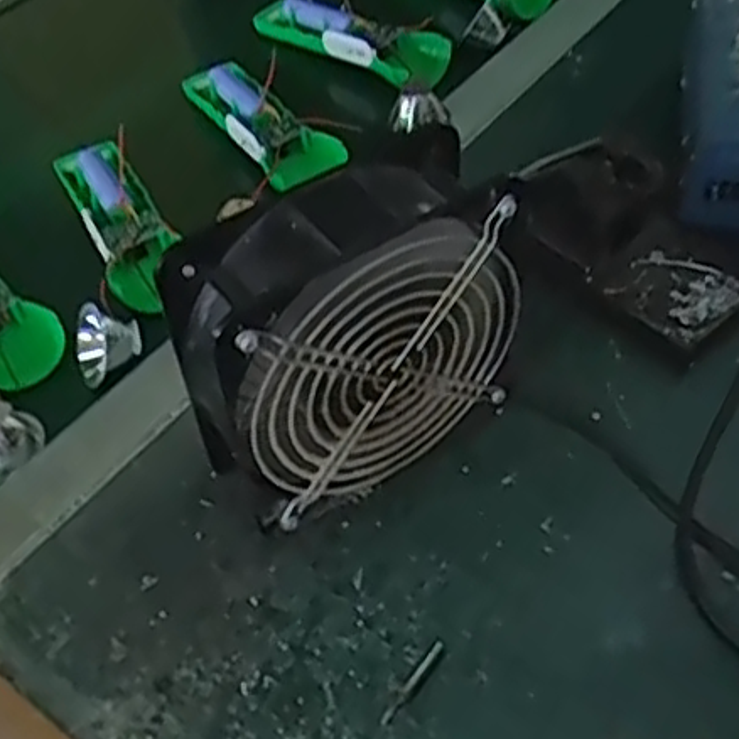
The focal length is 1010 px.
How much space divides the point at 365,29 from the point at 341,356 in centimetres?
28.0

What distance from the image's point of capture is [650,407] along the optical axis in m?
0.484

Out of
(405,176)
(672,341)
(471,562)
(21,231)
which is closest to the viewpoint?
(405,176)

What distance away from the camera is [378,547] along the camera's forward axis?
453 millimetres

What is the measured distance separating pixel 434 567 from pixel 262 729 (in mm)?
99

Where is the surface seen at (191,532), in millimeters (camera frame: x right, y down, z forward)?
(-80, 74, 459)

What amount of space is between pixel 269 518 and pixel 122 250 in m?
0.181

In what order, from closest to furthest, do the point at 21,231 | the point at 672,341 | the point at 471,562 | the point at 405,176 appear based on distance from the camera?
1. the point at 405,176
2. the point at 471,562
3. the point at 672,341
4. the point at 21,231

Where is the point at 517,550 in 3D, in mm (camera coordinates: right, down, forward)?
(65, 80, 450)

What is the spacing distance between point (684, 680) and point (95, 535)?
0.261 metres

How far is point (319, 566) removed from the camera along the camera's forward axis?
1.475ft

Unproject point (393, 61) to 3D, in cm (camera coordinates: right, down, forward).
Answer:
(1.4, -18.0, 58.6)

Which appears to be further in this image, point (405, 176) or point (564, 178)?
point (564, 178)

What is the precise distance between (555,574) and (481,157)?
0.300 metres

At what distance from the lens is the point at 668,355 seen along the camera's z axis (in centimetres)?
49.4

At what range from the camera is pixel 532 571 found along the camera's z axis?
44.3cm

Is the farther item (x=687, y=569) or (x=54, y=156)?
(x=54, y=156)

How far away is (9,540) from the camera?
45.9 centimetres

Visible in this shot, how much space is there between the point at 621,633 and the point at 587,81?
0.294 meters

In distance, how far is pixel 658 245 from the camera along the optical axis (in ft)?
1.689

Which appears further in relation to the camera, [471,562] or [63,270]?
[63,270]

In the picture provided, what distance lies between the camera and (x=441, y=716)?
0.407 metres

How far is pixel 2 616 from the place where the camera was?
0.438 metres
